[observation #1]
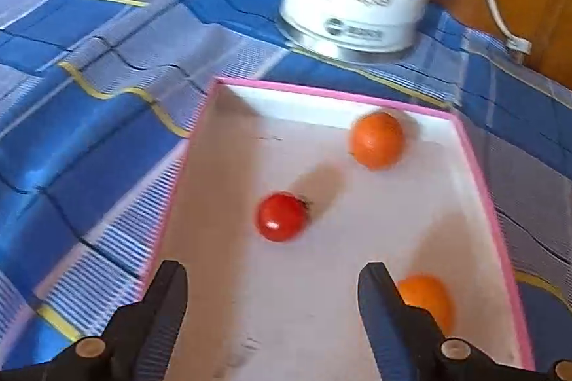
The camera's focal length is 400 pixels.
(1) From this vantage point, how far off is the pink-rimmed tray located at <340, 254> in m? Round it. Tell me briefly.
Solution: Its depth is about 0.22 m.
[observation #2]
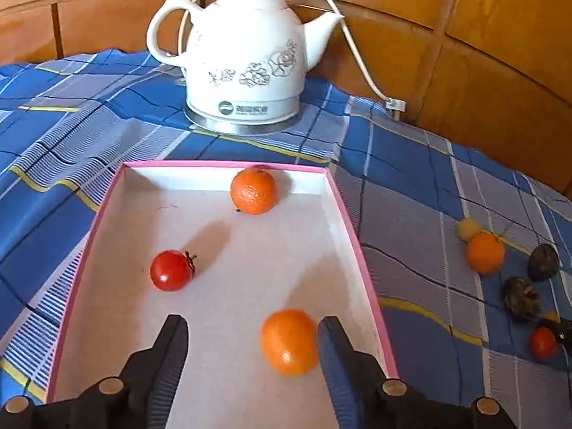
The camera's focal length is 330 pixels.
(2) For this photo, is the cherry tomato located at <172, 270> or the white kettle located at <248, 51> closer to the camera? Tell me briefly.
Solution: The cherry tomato is the nearer one.
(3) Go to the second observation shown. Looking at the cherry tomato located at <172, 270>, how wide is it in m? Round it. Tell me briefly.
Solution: I'd put it at 0.03 m.
